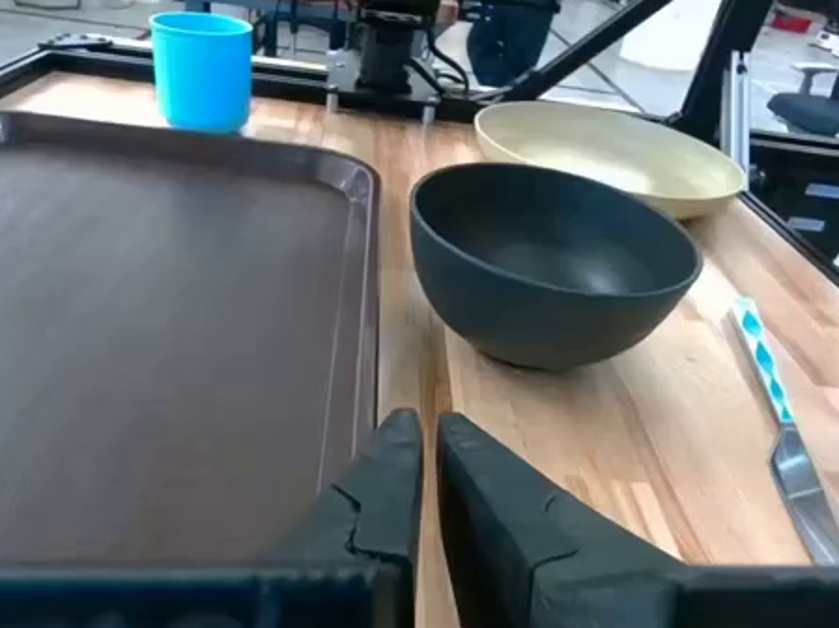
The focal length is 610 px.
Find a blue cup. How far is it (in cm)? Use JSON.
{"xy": [199, 40], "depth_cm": 50.3}
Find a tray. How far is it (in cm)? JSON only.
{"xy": [79, 288], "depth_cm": 33.9}
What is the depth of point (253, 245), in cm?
40.2
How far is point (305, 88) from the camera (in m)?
0.677
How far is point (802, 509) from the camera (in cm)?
27.2
